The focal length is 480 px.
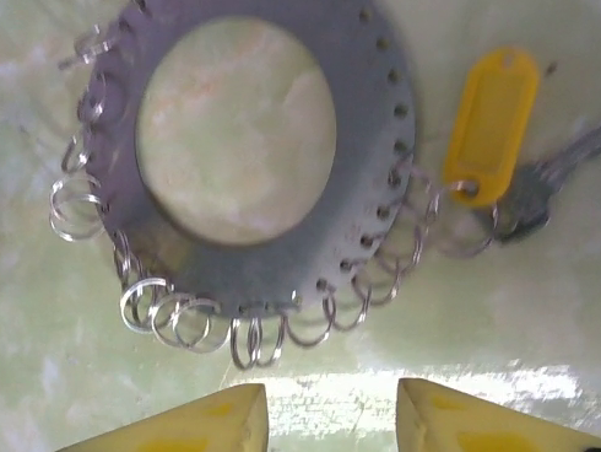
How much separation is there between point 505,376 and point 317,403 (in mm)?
69

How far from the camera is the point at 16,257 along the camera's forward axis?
9.15 inches

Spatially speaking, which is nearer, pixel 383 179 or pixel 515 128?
pixel 515 128

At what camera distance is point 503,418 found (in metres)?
0.072

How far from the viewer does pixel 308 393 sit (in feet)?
0.593

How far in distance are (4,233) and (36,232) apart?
2.1 cm

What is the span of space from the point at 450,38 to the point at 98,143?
5.76 inches

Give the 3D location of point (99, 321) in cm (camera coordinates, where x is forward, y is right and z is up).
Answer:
(21.7, -8.9, -4.2)

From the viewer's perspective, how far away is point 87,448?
0.227 ft

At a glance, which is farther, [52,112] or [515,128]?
[52,112]

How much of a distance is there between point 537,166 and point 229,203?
10.9 centimetres

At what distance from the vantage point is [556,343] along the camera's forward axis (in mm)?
147

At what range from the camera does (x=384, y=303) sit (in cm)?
16.6

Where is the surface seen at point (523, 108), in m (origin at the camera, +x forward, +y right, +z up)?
(0.138, 0.066, 0.035)

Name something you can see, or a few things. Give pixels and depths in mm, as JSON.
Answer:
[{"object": "yellow key", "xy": [492, 124], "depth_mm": 143}]

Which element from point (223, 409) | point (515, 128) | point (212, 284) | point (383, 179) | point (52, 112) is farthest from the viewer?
point (52, 112)

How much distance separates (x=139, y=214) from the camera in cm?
19.9

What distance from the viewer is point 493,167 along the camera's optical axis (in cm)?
14.3
